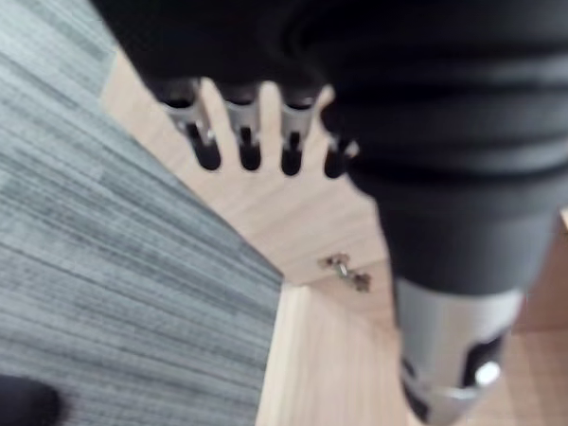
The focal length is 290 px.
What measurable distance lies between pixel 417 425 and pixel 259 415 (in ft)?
1.137

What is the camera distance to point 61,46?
0.461 meters

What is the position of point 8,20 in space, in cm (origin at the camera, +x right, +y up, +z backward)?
(-39.4, 27.6, -42.1)

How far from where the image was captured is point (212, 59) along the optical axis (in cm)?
6.5

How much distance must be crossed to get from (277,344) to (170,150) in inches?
14.12

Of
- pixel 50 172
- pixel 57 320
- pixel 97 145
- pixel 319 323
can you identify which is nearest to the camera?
pixel 57 320

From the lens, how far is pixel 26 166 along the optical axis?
369 mm

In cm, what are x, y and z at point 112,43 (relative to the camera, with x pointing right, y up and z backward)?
(-30.4, 30.0, -52.8)

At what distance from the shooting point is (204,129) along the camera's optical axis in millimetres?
133

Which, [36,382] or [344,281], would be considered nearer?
[36,382]

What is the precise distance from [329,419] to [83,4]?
2.671 ft

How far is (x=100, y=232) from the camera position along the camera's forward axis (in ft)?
1.298

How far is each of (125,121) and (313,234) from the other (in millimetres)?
304

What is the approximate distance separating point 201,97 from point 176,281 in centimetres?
38.2

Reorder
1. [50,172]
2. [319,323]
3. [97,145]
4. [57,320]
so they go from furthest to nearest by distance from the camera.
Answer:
[319,323]
[97,145]
[50,172]
[57,320]

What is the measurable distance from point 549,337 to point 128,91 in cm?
76.3

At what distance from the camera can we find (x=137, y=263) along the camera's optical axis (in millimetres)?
410

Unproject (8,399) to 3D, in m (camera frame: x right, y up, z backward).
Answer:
(-0.264, -0.179, -0.268)

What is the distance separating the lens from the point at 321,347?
49.1 centimetres

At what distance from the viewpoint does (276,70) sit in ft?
0.216

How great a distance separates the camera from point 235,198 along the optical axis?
0.431m

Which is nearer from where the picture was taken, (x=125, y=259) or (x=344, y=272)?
(x=125, y=259)

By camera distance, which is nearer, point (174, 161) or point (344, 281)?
point (174, 161)
